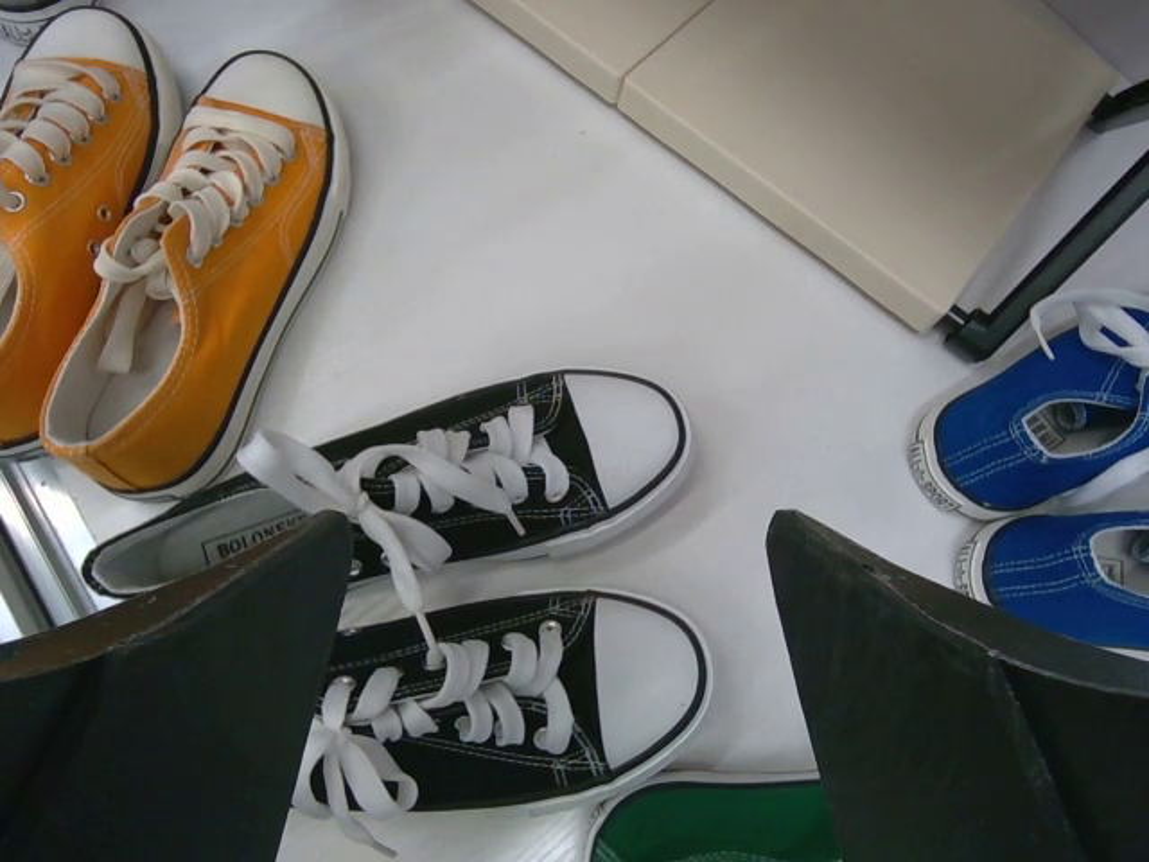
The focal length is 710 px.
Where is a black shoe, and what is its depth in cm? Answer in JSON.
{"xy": [593, 440], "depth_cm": 31.7}
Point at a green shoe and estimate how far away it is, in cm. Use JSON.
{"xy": [688, 816], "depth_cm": 27.6}
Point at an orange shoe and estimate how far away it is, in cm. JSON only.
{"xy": [209, 268], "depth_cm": 31.2}
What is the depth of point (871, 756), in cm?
10.1
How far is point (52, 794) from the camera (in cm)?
6.4
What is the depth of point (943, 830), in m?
0.082
